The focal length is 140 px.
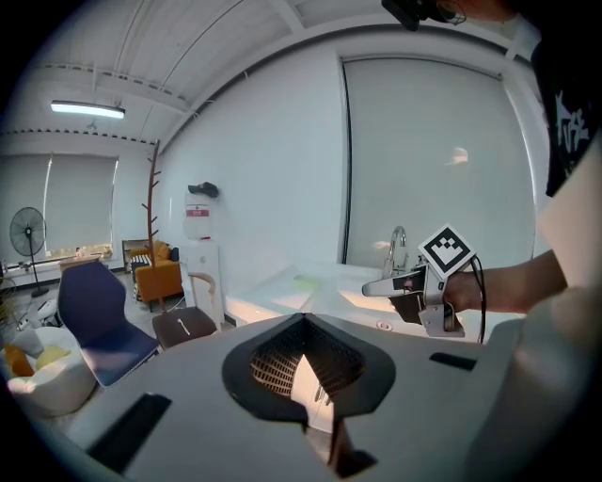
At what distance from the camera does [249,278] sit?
3.553 ft

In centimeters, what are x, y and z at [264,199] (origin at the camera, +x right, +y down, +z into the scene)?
(-25.5, -29.6, 96.4)

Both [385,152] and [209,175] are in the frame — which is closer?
[385,152]

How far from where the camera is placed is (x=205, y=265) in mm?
1125

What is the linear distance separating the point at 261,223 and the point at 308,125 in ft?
2.425

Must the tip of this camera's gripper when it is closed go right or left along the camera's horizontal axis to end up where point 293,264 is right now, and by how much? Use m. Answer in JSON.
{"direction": "left", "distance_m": 0.055}

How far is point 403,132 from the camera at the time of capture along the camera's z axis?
25.96 inches

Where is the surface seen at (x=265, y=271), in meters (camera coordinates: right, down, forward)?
(-0.255, 0.223, 1.002)

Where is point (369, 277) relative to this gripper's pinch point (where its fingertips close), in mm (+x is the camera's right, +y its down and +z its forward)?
(342, 133, 566)

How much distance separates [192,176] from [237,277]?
1485mm

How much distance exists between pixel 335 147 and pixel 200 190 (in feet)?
3.673

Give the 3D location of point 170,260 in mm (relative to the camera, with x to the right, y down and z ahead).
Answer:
(-2101, 313, 1810)

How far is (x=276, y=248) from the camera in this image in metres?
0.945

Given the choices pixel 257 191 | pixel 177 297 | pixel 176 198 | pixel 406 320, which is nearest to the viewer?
pixel 406 320

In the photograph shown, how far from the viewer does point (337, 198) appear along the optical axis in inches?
29.32

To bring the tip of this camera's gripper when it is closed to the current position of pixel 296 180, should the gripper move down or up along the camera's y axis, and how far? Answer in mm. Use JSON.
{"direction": "up", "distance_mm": 433}

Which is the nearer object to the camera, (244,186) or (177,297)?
(244,186)

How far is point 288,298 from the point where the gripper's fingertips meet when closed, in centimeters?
39.1

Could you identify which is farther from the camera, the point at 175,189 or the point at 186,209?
the point at 175,189

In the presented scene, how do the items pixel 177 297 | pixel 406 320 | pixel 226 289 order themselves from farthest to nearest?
pixel 177 297 > pixel 226 289 > pixel 406 320

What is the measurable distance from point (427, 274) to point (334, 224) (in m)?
0.616

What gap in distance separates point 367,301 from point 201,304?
1302 mm

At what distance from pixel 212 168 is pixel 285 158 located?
0.949 meters

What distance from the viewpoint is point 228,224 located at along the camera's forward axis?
3.817 feet

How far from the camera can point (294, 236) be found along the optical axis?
2.872 ft

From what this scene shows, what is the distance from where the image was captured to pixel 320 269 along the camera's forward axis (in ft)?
2.571

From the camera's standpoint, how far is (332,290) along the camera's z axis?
0.648 metres
